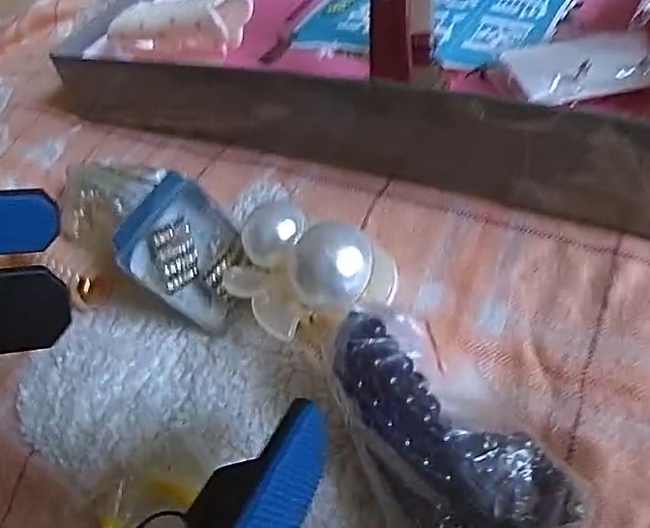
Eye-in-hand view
what depth is the spot at pixel x=593, y=41 at
Answer in metres. Leave out the unit. 0.198
delta depth the spot at pixel x=410, y=94 vs the spot at pixel x=576, y=383? Answer in metres. Leave out the unit. 0.025
How far does the spot at pixel x=65, y=269 lie from the point of view of this shot? Answer in metres. Leave out the unit. 0.208
Ranking the spot at pixel x=446, y=171 and the spot at pixel x=110, y=222 by distance from the camera, which comes out farther? spot at pixel x=110, y=222
The spot at pixel x=294, y=187: more than 0.5 m from the lens or not? Return a boolean. False
Determine the distance from the spot at pixel x=410, y=94 to the spot at pixel x=110, y=222. Answer in metres. Leave out the unit. 0.116
